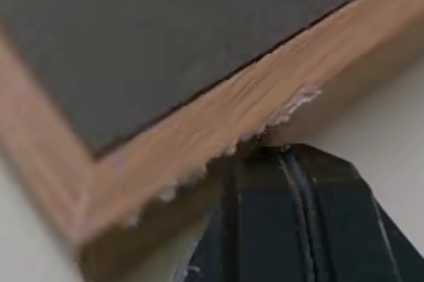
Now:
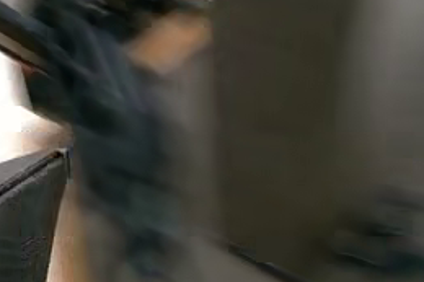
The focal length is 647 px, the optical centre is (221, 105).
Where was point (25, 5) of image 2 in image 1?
out of view
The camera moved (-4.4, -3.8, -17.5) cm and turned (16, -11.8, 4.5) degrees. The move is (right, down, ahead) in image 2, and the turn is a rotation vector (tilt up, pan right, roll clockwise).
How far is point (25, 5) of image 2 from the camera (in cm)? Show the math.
Same point in image 1: out of view, so can't triangulate
Depth by eye ≈ 19.8 cm
